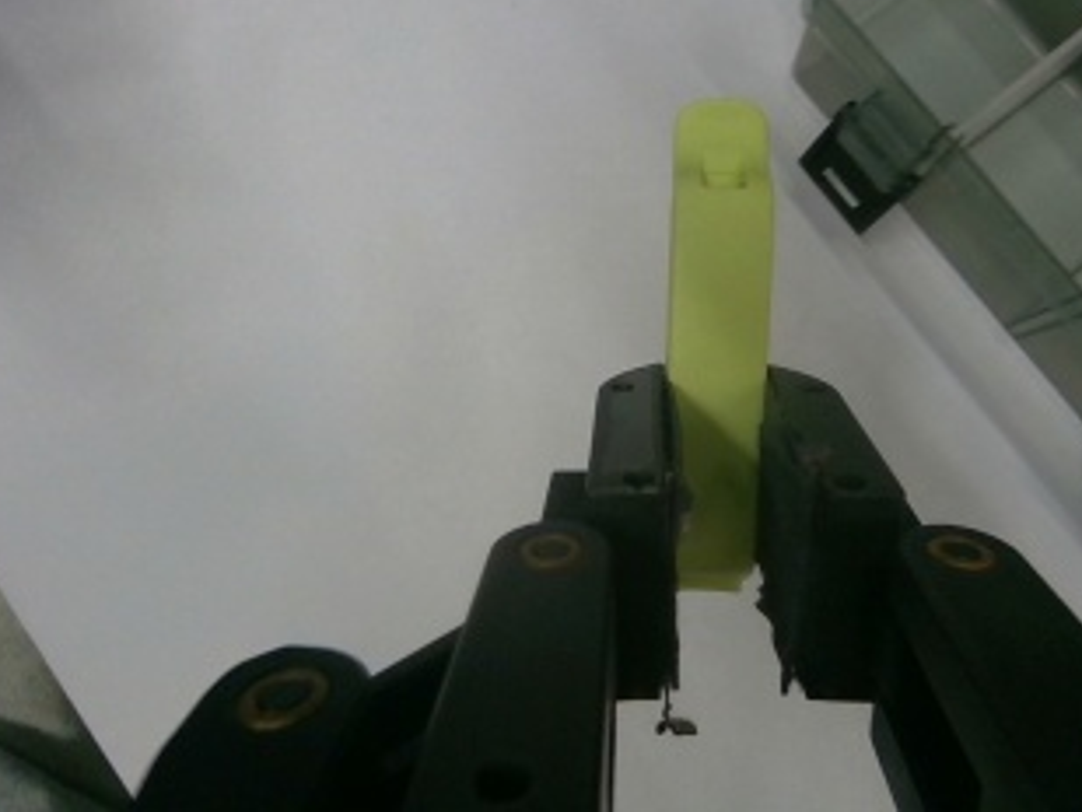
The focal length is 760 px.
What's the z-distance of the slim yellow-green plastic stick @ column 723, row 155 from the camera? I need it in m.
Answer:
0.083 metres
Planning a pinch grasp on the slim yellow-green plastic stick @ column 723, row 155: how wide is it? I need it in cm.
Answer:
1.0 centimetres
